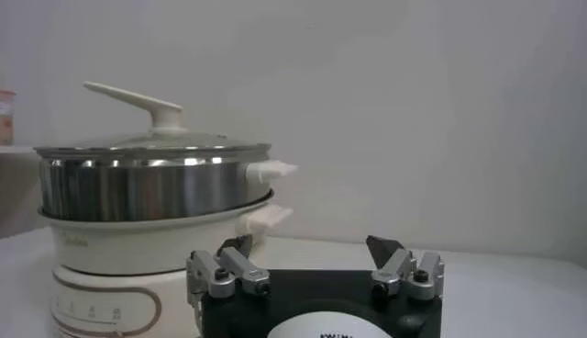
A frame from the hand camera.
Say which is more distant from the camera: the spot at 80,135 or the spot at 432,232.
the spot at 80,135

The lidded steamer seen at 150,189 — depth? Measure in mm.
295 millimeters

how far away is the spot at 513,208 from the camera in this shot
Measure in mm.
575 millimeters

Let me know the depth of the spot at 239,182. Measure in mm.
349 millimeters

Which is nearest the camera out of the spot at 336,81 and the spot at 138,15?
the spot at 336,81

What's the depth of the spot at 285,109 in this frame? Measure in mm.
673 millimeters

